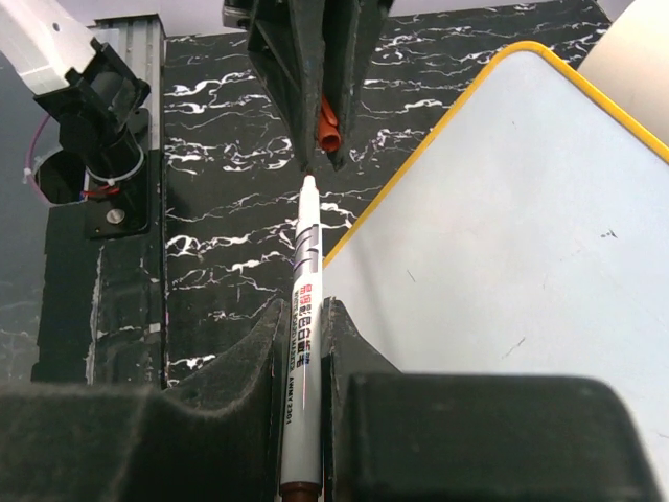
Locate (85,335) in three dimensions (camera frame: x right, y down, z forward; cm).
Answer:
(-24.3, 8.2, 43.7)

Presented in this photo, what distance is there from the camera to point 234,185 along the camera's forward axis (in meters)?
0.537

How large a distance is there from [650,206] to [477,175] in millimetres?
104

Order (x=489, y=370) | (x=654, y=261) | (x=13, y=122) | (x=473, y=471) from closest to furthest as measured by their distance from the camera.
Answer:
1. (x=473, y=471)
2. (x=654, y=261)
3. (x=489, y=370)
4. (x=13, y=122)

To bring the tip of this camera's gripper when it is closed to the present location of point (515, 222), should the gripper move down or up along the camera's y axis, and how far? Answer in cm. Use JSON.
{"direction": "up", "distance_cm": 3.8}

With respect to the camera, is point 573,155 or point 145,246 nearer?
point 573,155

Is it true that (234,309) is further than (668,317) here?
Yes

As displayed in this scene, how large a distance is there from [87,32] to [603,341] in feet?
1.600

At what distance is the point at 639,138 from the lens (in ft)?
0.809

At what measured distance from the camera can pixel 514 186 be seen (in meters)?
0.293

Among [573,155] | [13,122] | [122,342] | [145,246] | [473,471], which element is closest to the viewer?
[473,471]

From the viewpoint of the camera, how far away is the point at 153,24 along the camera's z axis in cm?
69.9

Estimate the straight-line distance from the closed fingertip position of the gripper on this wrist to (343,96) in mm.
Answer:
117

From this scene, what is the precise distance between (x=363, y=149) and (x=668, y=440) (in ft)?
1.404

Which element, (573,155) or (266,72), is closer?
(266,72)

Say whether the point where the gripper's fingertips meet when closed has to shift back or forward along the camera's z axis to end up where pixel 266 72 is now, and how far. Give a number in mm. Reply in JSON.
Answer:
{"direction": "forward", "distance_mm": 96}

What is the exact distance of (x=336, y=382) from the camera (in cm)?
8.1

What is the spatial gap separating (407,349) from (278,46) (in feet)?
0.764

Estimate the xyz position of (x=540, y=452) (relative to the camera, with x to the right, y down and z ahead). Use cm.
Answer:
(1.4, 1.4, 3.0)

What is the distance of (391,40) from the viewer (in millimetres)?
690

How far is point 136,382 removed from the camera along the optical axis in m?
0.414

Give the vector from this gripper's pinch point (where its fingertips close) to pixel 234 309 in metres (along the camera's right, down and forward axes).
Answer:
(-0.091, 0.039, 0.305)

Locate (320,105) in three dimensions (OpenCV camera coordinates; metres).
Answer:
(-0.007, -0.070, 0.218)

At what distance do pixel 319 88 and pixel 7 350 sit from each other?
0.412 metres

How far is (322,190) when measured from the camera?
535 mm

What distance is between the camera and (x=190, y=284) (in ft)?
1.533

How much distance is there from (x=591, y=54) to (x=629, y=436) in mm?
415
